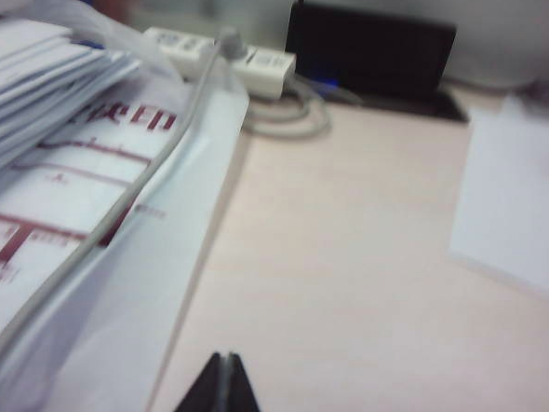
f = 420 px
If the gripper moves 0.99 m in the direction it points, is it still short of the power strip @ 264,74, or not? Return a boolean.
false
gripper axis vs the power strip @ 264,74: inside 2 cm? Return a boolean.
false
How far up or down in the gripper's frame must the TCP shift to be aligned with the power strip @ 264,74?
down: 0.038 m
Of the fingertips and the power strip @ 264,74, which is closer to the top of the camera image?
the power strip @ 264,74
